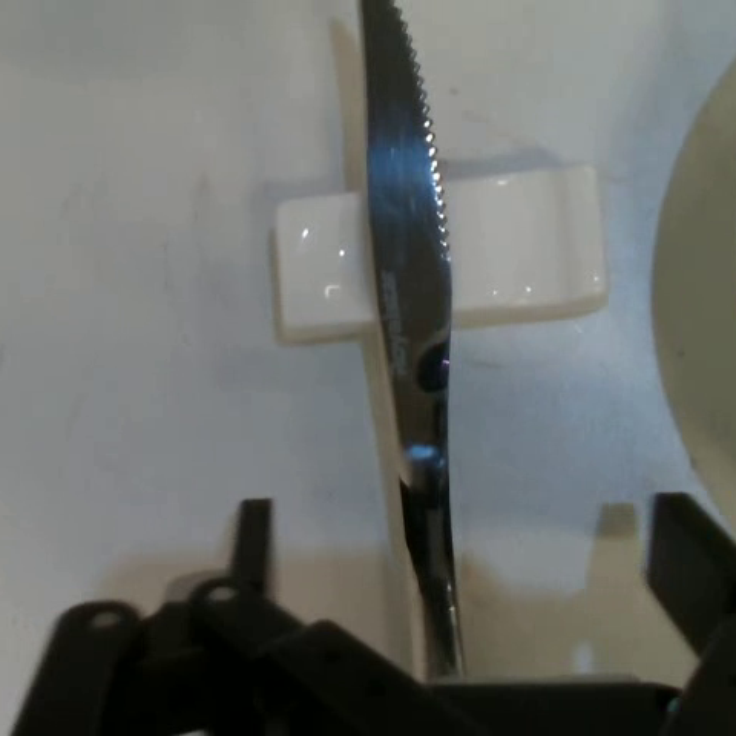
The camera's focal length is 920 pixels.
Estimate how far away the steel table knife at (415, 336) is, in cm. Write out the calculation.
Physical size ≈ 1.5 cm
Edges: (384, 340), (450, 333)
Apparent size = √((450 − 384)² + (340 − 333)²) = 66 px
Distance from the camera = focal length × physical size ÷ apparent size = 920 × 1.5 ÷ 66 = 20.9 cm
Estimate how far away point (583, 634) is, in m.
0.217
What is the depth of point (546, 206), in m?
0.212
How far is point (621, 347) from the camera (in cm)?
22.1
